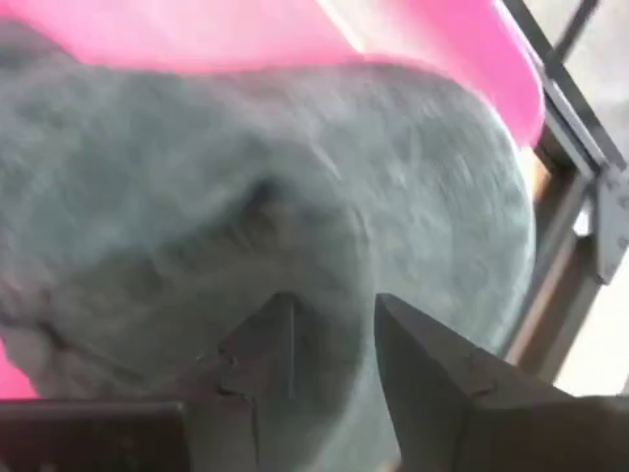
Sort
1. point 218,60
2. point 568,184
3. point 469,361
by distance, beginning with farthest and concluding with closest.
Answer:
point 568,184 > point 218,60 > point 469,361

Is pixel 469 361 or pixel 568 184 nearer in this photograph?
pixel 469 361

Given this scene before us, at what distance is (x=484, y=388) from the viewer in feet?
0.201

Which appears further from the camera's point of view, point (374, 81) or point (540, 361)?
point (540, 361)

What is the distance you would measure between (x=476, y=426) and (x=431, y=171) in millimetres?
100

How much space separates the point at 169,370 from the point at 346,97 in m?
0.100

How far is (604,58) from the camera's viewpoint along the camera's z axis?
1.680 m

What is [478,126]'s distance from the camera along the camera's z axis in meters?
0.152

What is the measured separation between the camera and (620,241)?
285 mm

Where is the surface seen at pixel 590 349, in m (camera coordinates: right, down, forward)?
(0.189, 0.078, 0.295)

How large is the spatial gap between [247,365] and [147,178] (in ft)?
0.230

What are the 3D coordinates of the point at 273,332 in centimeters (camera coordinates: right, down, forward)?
(-0.8, 1.8, 8.0)

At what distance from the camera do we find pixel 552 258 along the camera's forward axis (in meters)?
0.262

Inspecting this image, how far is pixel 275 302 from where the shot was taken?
97 millimetres

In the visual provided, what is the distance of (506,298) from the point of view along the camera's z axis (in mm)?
159

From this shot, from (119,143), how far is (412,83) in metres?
0.095

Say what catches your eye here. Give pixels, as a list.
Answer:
- grey hat (223, 197)

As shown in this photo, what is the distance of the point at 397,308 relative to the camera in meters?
0.095
